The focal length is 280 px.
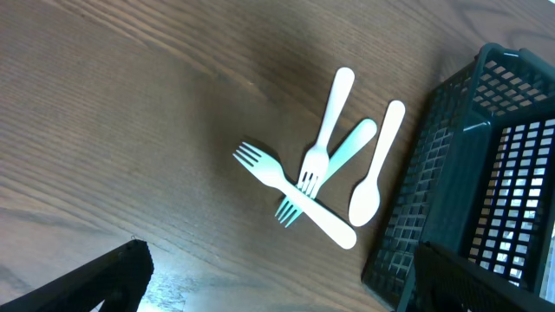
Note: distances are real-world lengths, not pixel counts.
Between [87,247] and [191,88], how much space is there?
17.6 centimetres

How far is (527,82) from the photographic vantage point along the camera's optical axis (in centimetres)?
29.4

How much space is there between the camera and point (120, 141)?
0.267m

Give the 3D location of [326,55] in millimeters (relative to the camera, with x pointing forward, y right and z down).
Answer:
(332, 55, -119)

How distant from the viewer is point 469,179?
0.347 meters

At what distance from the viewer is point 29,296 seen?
59mm

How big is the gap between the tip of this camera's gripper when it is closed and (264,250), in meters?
0.199

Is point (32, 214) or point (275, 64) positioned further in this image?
point (275, 64)

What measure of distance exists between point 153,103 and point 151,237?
0.425 ft

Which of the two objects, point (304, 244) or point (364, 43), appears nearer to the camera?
point (304, 244)

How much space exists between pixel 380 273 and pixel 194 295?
182 millimetres

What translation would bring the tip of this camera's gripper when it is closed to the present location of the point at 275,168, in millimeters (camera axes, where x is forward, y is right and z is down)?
(194, -3, -21)

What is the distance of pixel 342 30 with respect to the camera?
0.342m

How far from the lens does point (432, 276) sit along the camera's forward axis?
0.085m

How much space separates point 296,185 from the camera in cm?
29.9

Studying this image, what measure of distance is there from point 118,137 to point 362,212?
0.261 meters

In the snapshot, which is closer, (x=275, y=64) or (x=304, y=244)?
(x=304, y=244)

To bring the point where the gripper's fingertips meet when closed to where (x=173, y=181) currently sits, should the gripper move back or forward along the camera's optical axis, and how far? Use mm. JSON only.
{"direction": "forward", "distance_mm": 178}

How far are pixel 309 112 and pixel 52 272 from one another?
284 mm

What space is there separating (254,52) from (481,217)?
0.322 m

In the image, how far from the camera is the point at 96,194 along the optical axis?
0.256m

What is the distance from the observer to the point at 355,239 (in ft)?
1.013

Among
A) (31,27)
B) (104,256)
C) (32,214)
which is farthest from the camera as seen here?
(31,27)

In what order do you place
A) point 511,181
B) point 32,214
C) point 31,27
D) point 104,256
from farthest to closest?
point 511,181
point 31,27
point 32,214
point 104,256

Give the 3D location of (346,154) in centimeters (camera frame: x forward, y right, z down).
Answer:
(31.7, 7.5, -0.2)

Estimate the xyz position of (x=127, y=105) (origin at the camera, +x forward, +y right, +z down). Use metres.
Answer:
(0.274, -0.149, -0.050)

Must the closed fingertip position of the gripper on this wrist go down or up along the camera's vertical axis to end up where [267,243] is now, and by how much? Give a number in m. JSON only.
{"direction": "down", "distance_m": 0.055}
